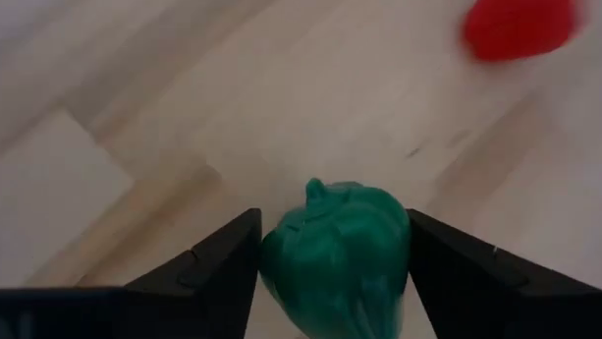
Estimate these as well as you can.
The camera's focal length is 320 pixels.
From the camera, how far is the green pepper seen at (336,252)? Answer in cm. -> I'd say 8.5cm.
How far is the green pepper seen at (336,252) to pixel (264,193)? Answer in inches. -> About 2.2in apart.
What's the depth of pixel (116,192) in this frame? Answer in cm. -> Roughly 12.4cm.
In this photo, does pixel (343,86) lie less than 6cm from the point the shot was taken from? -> No.
